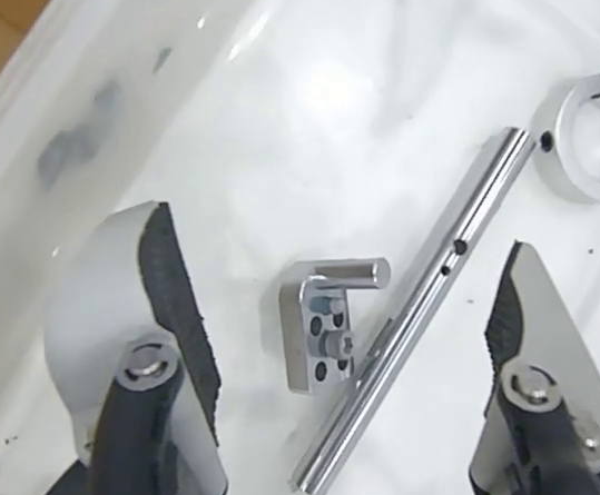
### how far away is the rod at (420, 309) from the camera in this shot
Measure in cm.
approximately 19.4 cm

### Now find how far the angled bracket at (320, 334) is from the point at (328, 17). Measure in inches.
approximately 4.3 in

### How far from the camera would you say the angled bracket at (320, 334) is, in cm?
approximately 17.8 cm

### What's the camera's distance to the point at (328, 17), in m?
approximately 0.186 m

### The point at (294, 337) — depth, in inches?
approximately 7.1 in

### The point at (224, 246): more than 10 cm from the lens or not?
yes

